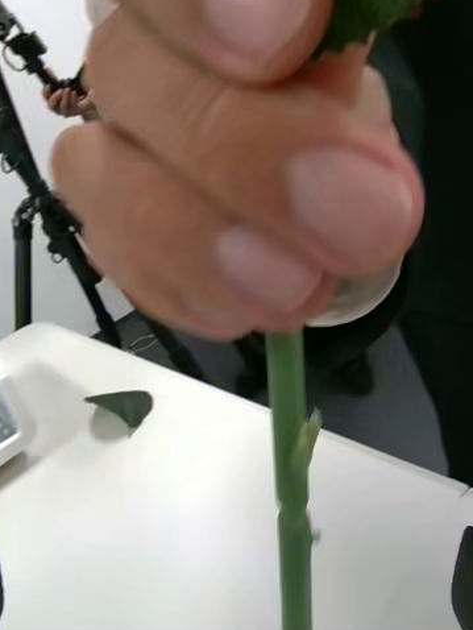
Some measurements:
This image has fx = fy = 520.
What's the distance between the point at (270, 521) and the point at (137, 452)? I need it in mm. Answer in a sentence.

A string stretched from the point at (270, 521) to the point at (137, 452) would measure 199mm.

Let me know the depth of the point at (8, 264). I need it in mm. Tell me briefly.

Measured from the camera, the point at (8, 264) is 2247mm away.

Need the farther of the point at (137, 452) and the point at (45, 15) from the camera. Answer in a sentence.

Of the point at (137, 452) and the point at (45, 15), the one with the larger depth is the point at (45, 15).

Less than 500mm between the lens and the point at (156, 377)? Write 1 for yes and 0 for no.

0

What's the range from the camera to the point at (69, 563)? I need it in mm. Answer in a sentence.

Relative to the camera, the point at (69, 563) sits at a depth of 493mm.

